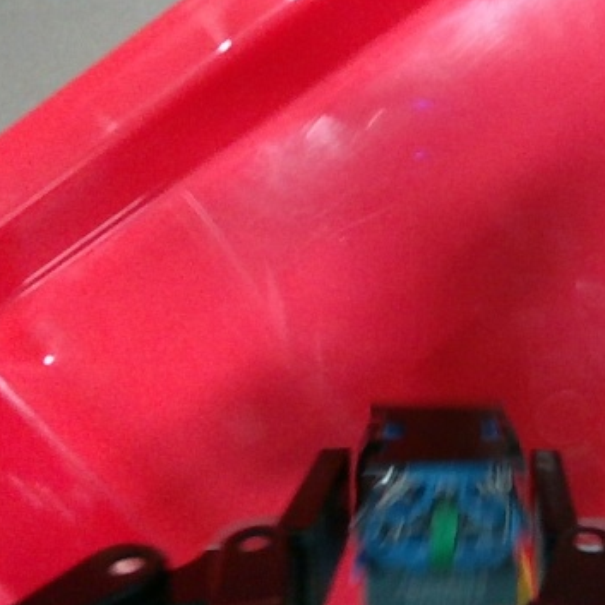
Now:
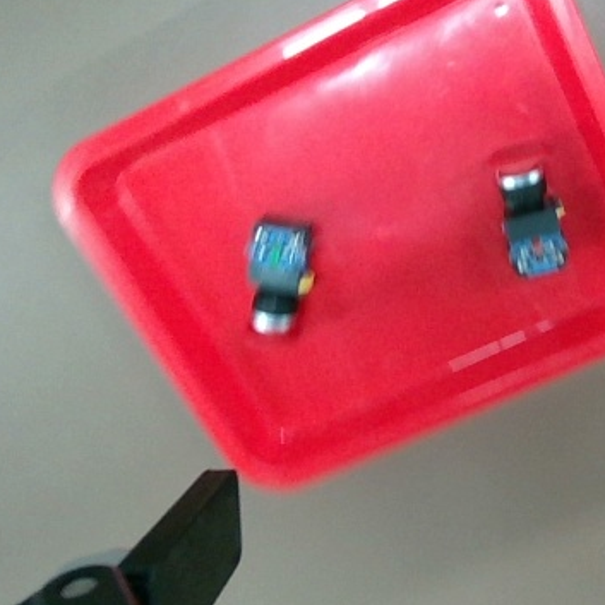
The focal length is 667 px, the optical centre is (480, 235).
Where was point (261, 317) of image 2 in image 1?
out of view
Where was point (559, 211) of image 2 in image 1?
out of view
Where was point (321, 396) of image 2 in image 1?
out of view
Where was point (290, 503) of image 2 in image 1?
out of view
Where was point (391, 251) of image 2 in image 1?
out of view
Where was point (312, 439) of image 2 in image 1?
out of view
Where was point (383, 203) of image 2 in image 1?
out of view
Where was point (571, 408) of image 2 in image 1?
out of view
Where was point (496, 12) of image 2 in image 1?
out of view
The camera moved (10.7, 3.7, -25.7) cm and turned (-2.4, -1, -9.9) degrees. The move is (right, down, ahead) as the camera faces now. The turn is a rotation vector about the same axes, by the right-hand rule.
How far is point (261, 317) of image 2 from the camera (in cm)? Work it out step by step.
In image 1: out of view, so can't triangulate
Estimated depth ≈ 41.7 cm
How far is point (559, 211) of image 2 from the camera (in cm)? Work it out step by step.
In image 1: out of view, so can't triangulate
Estimated depth ≈ 40.5 cm
